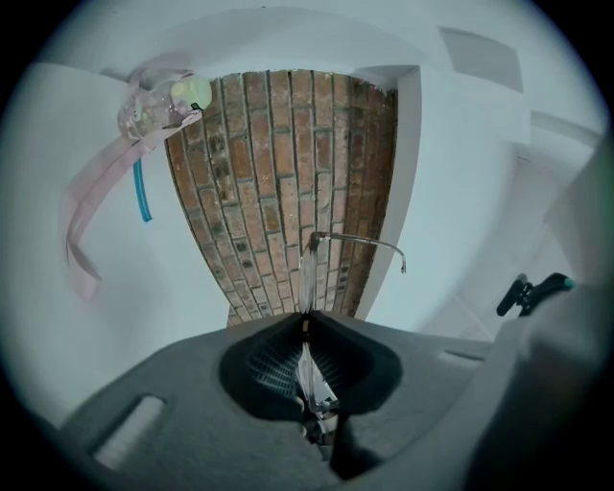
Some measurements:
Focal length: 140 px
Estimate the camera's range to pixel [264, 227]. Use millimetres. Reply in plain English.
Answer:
The estimated depth of pixel [264, 227] from the camera is 456 mm.
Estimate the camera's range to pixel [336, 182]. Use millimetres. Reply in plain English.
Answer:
The estimated depth of pixel [336, 182] from the camera is 440 mm.
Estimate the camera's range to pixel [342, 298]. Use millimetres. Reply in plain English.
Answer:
The estimated depth of pixel [342, 298] from the camera is 828 mm.
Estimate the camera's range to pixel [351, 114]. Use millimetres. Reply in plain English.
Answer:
The estimated depth of pixel [351, 114] from the camera is 337 mm.
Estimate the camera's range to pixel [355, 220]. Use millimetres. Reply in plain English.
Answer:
The estimated depth of pixel [355, 220] from the camera is 537 mm.
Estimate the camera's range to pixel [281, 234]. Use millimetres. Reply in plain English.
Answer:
The estimated depth of pixel [281, 234] from the camera is 487 mm.
